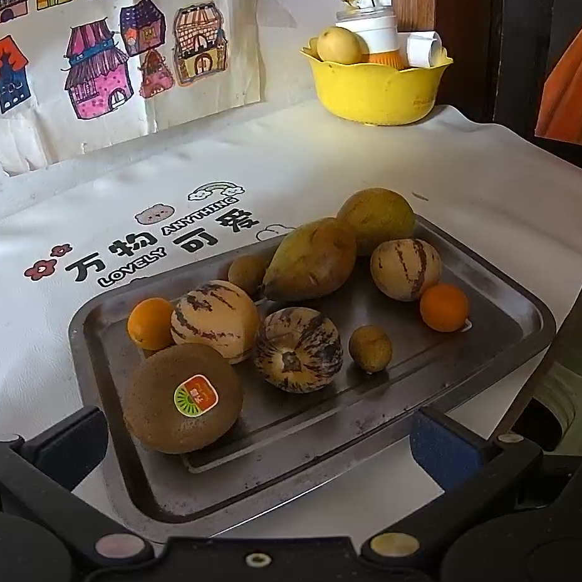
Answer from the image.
To reach the sticker, the steel tray near (492, 360) would have to move horizontally in the image, toward the left.
Since the yellow bowl near (378, 83) won't move, the sticker must go to the right in the image to meet it.
Horizontal move in the image needed to bring the mango to the sticker: left.
The vertical direction in the picture that takes the yellow bowl near (378, 83) to the mango is down.
the yellow bowl near (378, 83) is the destination; in depth from the camera, the mango goes farther
the yellow bowl near (378, 83) is the destination; in depth from the camera, the steel tray near (492, 360) goes farther
